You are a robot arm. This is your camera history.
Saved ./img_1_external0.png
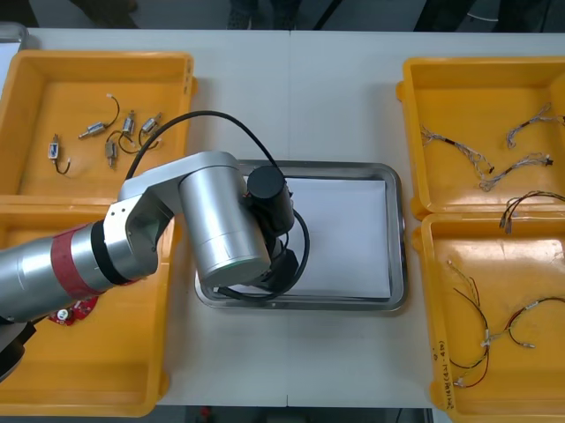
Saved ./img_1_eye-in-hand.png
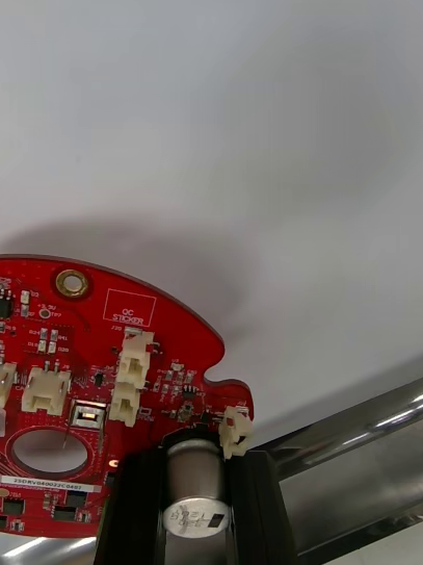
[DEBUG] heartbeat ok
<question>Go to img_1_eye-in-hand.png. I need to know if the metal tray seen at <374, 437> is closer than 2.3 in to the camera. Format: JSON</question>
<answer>{"answer": false}</answer>
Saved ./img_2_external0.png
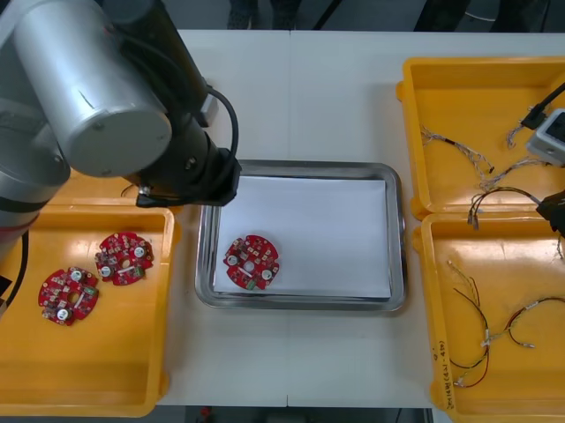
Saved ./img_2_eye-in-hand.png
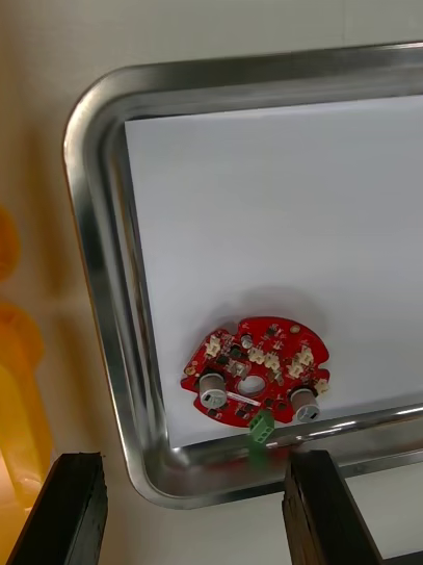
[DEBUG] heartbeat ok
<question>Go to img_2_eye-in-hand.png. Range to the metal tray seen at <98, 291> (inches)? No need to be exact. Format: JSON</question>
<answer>{"answer_in": 8}</answer>
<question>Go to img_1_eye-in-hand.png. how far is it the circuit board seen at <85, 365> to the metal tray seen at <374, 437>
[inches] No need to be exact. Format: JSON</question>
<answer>{"answer_in": 4}</answer>
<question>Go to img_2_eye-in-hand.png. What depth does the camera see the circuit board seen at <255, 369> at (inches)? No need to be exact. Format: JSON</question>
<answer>{"answer_in": 10}</answer>
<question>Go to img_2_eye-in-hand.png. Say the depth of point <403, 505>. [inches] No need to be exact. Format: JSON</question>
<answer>{"answer_in": 14}</answer>
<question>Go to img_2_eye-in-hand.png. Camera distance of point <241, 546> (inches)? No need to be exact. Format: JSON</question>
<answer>{"answer_in": 13}</answer>
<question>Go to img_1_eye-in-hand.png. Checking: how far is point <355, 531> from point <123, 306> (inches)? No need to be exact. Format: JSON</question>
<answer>{"answer_in": 4}</answer>
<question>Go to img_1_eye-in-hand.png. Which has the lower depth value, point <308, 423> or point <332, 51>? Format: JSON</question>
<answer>{"answer": "point <332, 51>"}</answer>
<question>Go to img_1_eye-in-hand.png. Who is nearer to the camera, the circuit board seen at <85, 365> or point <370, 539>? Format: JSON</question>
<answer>{"answer": "circuit board seen at <85, 365>"}</answer>
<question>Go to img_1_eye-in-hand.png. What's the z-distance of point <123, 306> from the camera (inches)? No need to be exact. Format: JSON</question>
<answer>{"answer_in": 3}</answer>
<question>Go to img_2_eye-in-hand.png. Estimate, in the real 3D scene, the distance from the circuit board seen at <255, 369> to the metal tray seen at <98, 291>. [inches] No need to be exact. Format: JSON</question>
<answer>{"answer_in": 4}</answer>
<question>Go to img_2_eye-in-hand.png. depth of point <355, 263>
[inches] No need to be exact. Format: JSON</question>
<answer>{"answer_in": 10}</answer>
